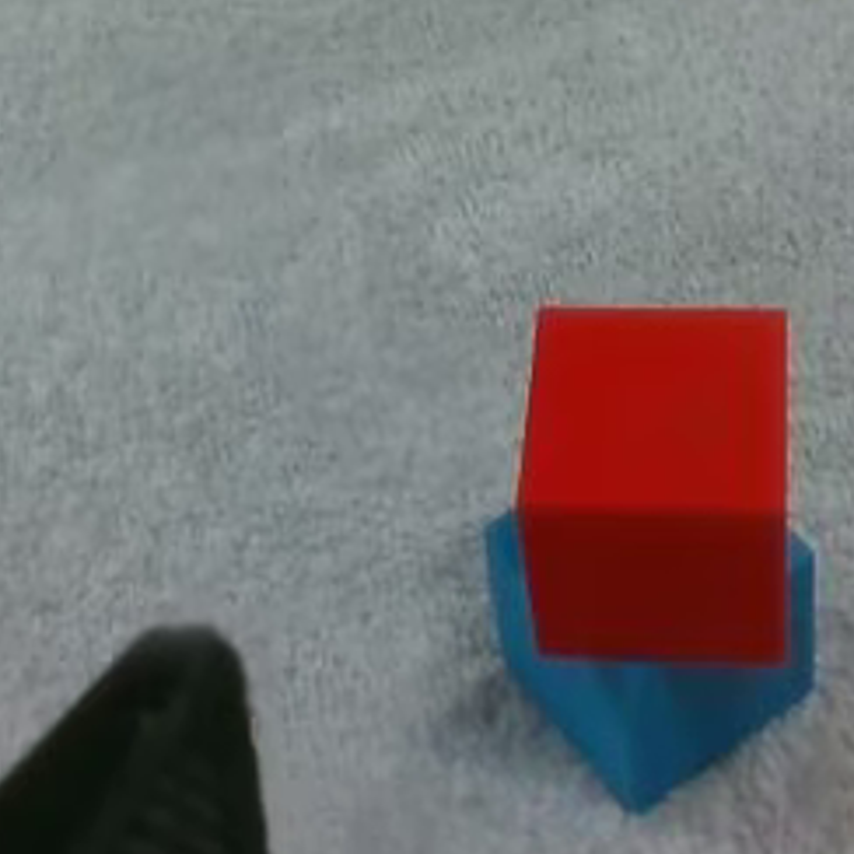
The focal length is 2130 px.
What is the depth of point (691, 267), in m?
0.286
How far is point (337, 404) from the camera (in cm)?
27.3
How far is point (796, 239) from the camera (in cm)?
28.8
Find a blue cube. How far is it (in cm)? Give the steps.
Location: (649, 722)
Opposite edges: (506, 658), (810, 680)
Size in pixels = sqrt((810 - 506)^2 + (680 - 658)^2) = 305 px
Physical size: about 3.3 cm
Depth = focal length * physical size / size in pixels = 2130 * 3.3 / 305 = 23.0 cm
